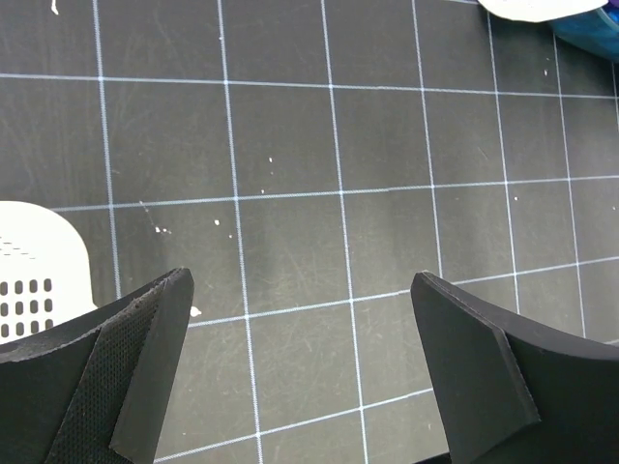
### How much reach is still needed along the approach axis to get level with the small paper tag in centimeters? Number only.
36.2

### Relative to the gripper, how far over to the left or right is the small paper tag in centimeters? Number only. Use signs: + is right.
+23.1

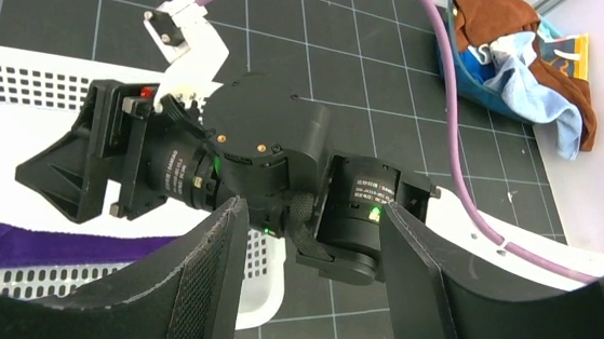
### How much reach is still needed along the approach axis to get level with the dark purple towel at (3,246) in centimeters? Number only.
11.2

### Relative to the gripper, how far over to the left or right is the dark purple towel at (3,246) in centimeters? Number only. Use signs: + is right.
-29.9

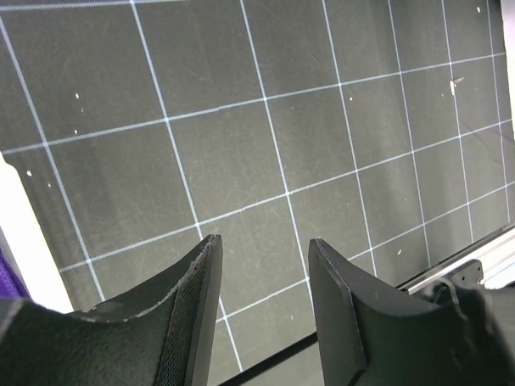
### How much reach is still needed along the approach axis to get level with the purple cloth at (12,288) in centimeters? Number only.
3.4

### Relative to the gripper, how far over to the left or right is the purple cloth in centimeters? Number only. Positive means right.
-19.8

